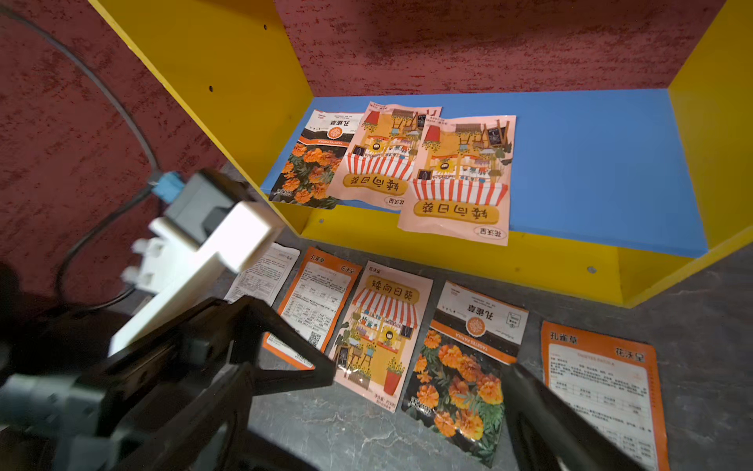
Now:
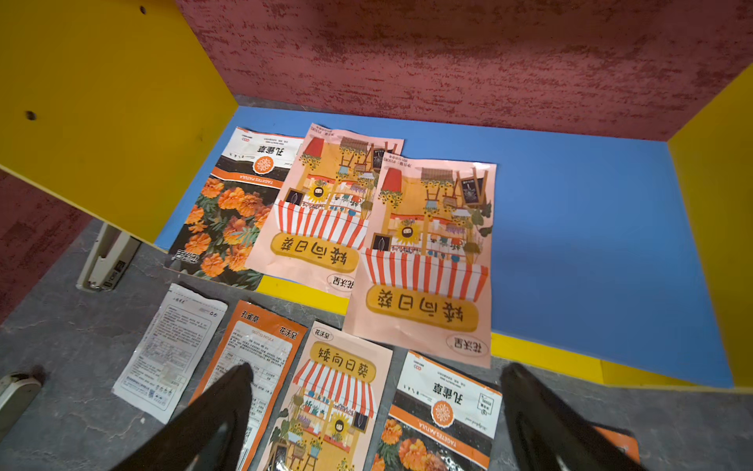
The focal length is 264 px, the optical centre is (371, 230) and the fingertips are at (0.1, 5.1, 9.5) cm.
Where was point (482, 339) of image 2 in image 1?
[501, 229]
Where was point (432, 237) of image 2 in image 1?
[464, 167]
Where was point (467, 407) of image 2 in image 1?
[497, 321]
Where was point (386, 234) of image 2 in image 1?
[428, 169]
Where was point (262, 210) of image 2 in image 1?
[335, 161]
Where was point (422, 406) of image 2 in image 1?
[458, 321]
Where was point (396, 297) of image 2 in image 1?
[436, 206]
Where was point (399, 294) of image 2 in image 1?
[438, 203]
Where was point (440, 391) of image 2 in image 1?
[473, 310]
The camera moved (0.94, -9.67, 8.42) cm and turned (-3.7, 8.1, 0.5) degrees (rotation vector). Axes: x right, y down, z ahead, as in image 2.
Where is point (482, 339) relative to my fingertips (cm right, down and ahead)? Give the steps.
Same point in image 1: (501, 229)
Lens distortion: small
Corrected for the turn = (501, 229) rotated by (3.7, -8.1, -0.5) degrees = (458, 212)
Shift in y = 212 - 339 = -127 px
Pixels from centre = 212 - 230 = -18 px
Depth = (focal length * move down - pixels from centre * move ahead) / shift = (264 * (-9.67) - (-18) * 8.42) / (-127) = (-2552.88 - (-151.56)) / (-127) = -2401.32 / (-127) = 18.9 cm
Right of the camera ~ 7.9 cm
Down from the camera ~ 7.3 cm
Offset = (right, down, depth) - fingertips = (7.9, 7.3, 18.9) - (0.1, 5.1, 9.5) = (7.8, 2.2, 9.4) cm
Between the fingers? no
